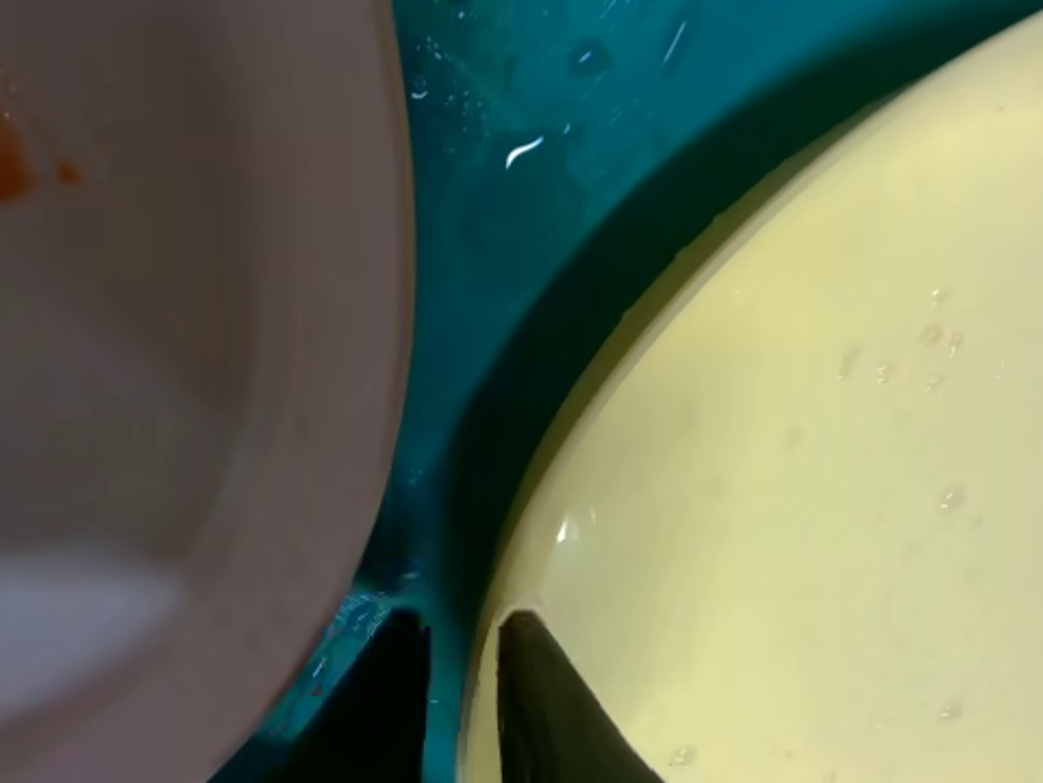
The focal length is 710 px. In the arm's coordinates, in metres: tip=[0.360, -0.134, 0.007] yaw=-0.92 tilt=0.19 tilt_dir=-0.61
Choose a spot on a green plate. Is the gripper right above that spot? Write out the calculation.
Green plate: at (852, 438)
Where the gripper would land: (447, 599)
Offset right in the image ≈ 0.060 m
Offset up in the image ≈ 0.022 m
Image right, in the arm's axes = (cos(yaw), sin(yaw)) = (cos(-0.92), sin(-0.92)) = (0.606, -0.796)
Image up, in the arm's axes = (-sin(yaw), cos(yaw)) = (0.796, 0.606)
Move = offset right × image right + offset up × image up = 0.060 × (0.606, -0.796) + 0.022 × (0.796, 0.606) = (0.054, -0.034) m
New position = tip + move = (0.360, -0.134) + (0.054, -0.034) = (0.414, -0.168) m
Length of the move = √(0.054² + (-0.034)²) = 0.064 m
Lined up (within 0.02 m)? 0.064 ≥ 0.02, so no
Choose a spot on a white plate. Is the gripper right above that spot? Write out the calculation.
White plate: at (29, 392)
Where the gripper would land: (447, 599)
Offset right in the image ≈ -0.049 m
Offset up in the image ≈ 0.036 m
Image right, in the arm's axes = (cos(yaw), sin(yaw)) = (cos(-0.92), sin(-0.92)) = (0.606, -0.796)
Image up, in the arm's axes = (-sin(yaw), cos(yaw)) = (0.796, 0.606)
Move = offset right × image right + offset up × image up = -0.049 × (0.606, -0.796) + 0.036 × (0.796, 0.606) = (-0.001, 0.061) m
New position = tip + move = (0.360, -0.134) + (-0.001, 0.061) = (0.359, -0.073) m
Length of the move = √((-0.001)² + 0.061²) = 0.061 m
Lined up (within 0.02 m)? 0.061 ≥ 0.02, so no
